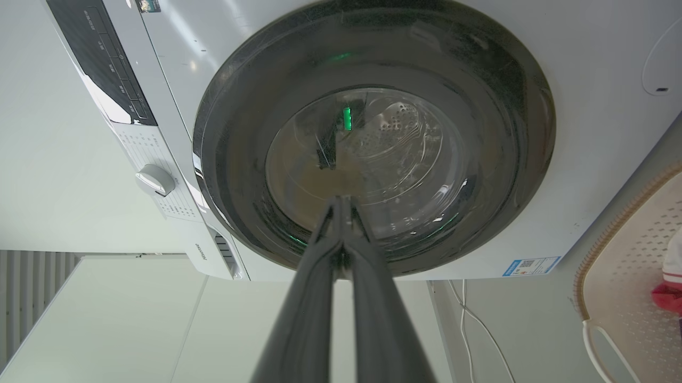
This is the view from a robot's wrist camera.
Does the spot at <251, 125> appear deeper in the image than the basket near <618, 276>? No
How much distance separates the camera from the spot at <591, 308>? 40.4 centimeters
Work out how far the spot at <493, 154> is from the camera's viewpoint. 35.4 centimeters
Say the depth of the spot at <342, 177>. 45.3 centimeters
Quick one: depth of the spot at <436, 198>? 46.9 centimeters
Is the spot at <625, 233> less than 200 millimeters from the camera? No
